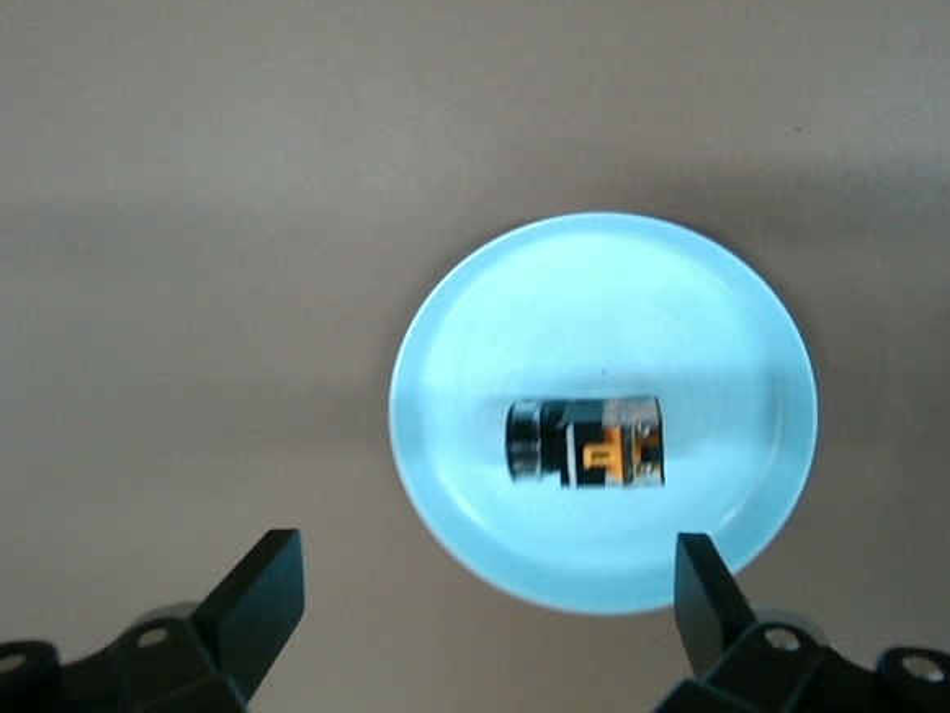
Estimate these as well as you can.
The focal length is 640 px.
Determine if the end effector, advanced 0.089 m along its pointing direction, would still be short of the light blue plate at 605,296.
Yes.
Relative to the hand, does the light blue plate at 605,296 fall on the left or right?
right
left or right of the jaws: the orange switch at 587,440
right
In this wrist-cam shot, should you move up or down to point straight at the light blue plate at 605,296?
up
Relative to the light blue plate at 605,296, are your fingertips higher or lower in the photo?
Lower.
